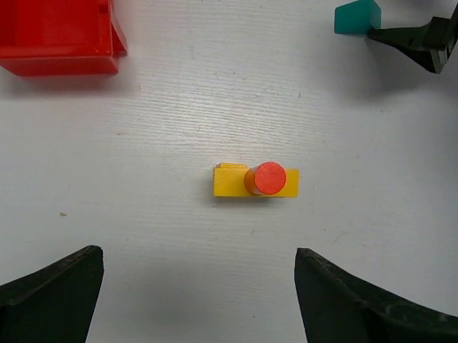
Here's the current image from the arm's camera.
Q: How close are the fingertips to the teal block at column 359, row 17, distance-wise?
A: 327 mm
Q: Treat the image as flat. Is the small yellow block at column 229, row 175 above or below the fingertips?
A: above
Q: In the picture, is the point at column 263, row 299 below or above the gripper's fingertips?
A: below
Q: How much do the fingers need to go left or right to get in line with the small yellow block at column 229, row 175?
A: right by 21 mm
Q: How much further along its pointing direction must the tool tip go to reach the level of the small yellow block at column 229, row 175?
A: 138 mm
